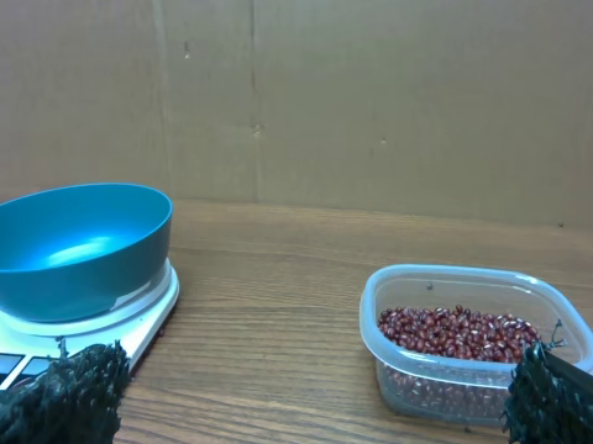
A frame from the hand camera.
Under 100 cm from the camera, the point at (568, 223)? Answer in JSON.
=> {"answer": true}
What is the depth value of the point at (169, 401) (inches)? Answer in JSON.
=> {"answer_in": 12.2}
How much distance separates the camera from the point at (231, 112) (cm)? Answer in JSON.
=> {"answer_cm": 60.4}
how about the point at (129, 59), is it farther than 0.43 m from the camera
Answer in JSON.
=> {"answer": true}
